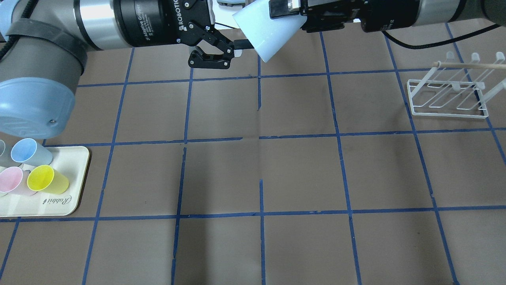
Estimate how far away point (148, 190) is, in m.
0.833
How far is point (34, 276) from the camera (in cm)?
74.9
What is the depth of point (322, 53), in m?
1.007
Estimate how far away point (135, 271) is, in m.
0.742
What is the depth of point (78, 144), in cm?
90.8
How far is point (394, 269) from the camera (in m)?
0.712
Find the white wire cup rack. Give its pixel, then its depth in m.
(463, 93), 0.890 m
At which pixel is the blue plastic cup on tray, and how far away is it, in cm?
(27, 151), 86.4 cm
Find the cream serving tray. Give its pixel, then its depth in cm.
(72, 162), 87.9 cm
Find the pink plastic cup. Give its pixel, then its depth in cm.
(11, 177), 82.1 cm
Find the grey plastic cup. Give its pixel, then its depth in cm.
(6, 160), 83.6 cm
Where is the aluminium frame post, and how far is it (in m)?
(246, 2), 0.381 m
